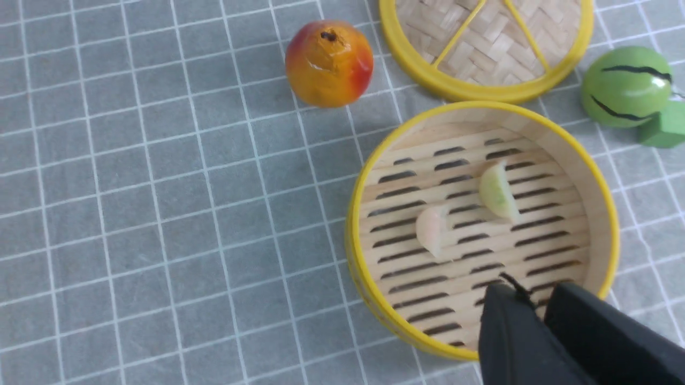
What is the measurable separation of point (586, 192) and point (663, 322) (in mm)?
164

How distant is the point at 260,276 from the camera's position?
0.430m

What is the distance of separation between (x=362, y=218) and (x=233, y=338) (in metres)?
0.151

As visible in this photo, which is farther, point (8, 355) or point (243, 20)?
point (243, 20)

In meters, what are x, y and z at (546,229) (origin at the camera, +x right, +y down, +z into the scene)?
(0.173, 0.027, 0.420)

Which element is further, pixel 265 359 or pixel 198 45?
pixel 198 45

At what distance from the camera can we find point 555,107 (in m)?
0.489

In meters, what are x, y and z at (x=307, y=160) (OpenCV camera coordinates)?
(-0.037, -0.037, 0.461)

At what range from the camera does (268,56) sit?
48.9cm

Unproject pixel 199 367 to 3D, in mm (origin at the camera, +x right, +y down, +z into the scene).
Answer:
(-123, 141, 405)

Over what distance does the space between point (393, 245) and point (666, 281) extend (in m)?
0.272

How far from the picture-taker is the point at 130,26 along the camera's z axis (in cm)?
48.8

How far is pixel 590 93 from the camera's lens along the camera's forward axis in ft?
1.430

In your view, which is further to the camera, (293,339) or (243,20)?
(243,20)

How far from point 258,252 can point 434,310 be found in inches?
6.41

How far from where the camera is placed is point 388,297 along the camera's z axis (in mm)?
408

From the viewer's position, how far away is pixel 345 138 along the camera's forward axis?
1.543 feet

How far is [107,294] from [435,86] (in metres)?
0.351

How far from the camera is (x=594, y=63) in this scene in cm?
44.1

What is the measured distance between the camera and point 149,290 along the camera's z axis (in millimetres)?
420

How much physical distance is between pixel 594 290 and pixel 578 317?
323 mm
